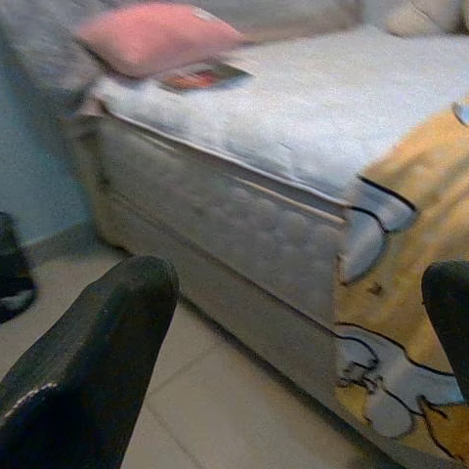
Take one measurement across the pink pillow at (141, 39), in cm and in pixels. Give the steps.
True size ≈ 34.8 cm
Endpoints: (93, 52), (220, 20)
Apparent size = √((220 - 93)² + (52 - 20)²) = 131 px
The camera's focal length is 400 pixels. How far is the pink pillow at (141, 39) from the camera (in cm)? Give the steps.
Distance from the camera = focal length · true size / apparent size = 400 · 34.8 / 131 = 106.3 cm
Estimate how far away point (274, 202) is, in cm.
69.0
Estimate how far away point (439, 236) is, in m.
0.488
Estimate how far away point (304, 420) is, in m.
0.823
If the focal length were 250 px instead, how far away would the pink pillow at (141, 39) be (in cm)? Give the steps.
Distance from the camera = focal length · true size / apparent size = 250 · 34.8 / 131 = 66.4 cm
